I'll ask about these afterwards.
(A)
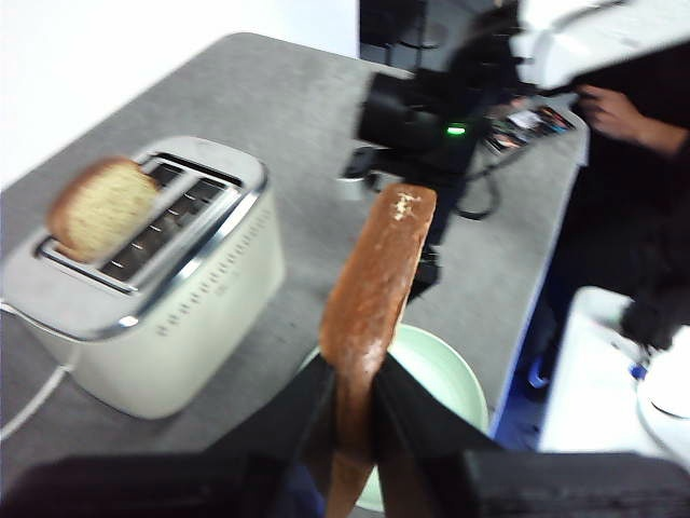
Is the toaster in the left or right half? left
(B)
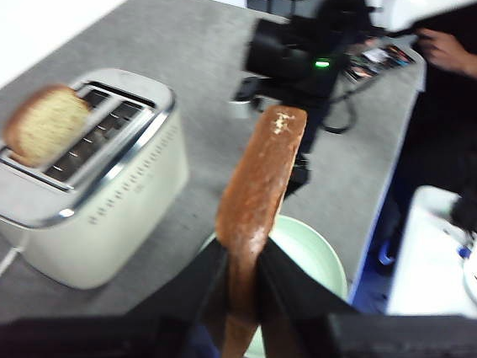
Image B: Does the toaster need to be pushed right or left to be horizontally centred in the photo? right
